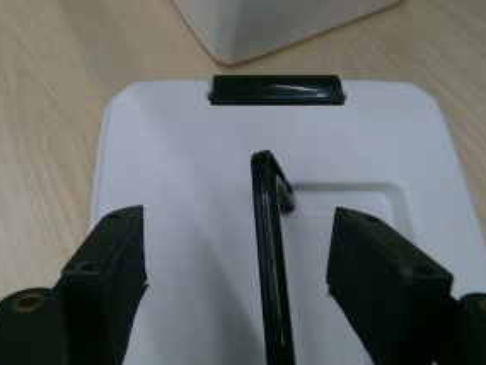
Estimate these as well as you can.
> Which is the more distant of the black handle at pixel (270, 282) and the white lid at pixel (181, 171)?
the white lid
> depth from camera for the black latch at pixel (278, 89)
7.6 in
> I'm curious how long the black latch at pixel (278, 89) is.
2.7 in
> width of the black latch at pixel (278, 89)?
0.6 in
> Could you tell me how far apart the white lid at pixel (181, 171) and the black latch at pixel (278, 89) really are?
2.7 in
